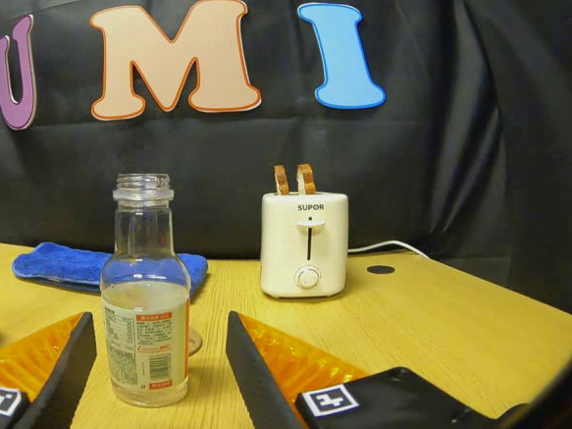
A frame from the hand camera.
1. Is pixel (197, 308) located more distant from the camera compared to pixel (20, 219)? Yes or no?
No
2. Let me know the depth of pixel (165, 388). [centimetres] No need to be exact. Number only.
18
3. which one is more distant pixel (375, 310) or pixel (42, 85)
pixel (42, 85)
